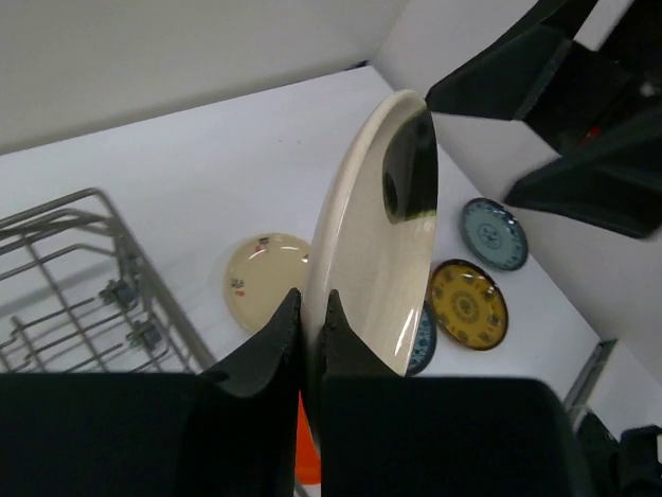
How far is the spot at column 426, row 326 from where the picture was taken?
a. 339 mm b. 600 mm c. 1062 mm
b.

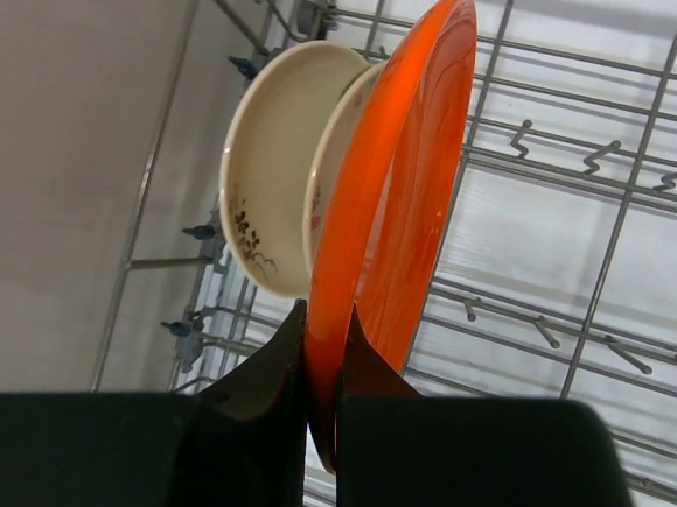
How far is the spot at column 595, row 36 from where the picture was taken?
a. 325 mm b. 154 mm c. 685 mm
a.

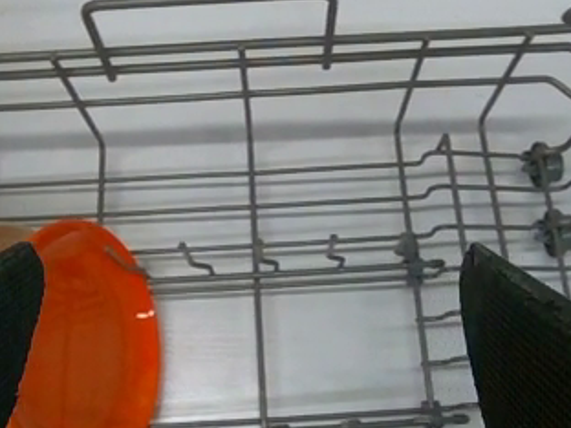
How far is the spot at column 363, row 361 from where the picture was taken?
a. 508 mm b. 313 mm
a.

